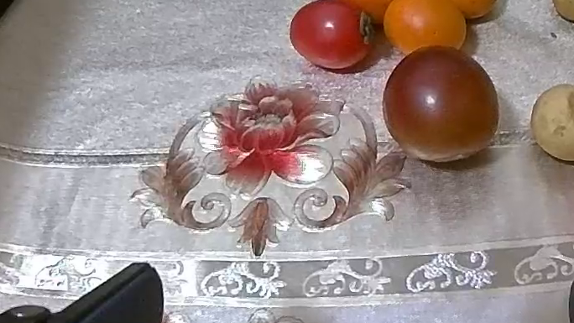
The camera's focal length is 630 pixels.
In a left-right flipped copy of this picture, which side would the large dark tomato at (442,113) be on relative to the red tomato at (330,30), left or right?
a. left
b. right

a

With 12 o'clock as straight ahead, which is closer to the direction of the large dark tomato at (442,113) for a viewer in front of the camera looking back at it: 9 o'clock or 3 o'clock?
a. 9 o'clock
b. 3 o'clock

a

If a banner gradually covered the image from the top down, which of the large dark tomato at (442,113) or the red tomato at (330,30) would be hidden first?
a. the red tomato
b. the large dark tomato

a

